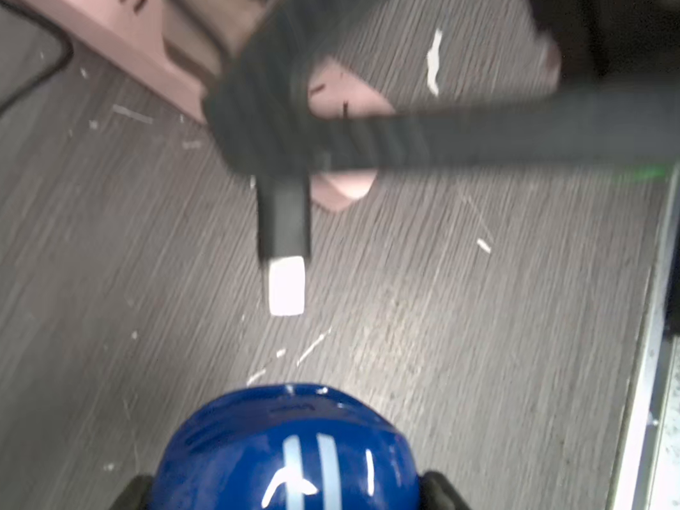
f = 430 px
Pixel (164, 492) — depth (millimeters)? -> ~66 mm.
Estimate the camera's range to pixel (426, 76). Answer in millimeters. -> ~227 mm.
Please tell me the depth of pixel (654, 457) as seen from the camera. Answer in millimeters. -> ~237 mm.
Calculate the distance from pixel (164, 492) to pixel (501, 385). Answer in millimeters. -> ~180 mm.
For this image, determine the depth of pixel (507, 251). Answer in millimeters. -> ~227 mm.
